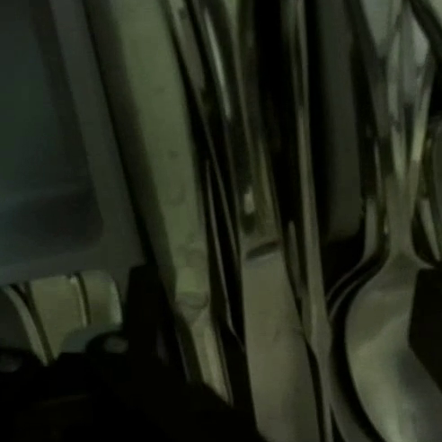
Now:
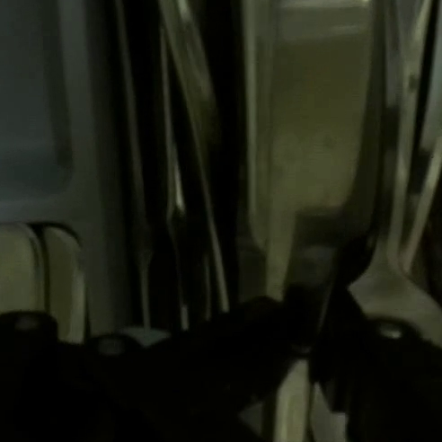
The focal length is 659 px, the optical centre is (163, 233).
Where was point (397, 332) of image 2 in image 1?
on the gripper
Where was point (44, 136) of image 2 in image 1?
[65, 182]
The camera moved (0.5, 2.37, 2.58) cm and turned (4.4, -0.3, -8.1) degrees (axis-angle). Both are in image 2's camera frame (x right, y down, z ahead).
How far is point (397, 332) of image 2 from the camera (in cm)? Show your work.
Same point in image 1: it moves with the camera, so can't triangulate
Depth by eye ≈ 12.7 cm
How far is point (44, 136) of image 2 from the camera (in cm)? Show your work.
Same point in image 1: (65, 182)
Lens distortion: small
With the camera's turn undone = (65, 182) rotated by (-4.4, 0.3, 8.1) degrees = (73, 220)
Shift in y = 220 − 136 = 84 px
Pixels from centre = 220 − 233 = -13 px
Depth = (focal length × move down − pixels from centre × move ahead) / shift = (659 × 2.37 − (-13) × 2.58) / 84 = (1561.83 − (-33.54)) / 84 = 1595.37 / 84 = 19.0 cm
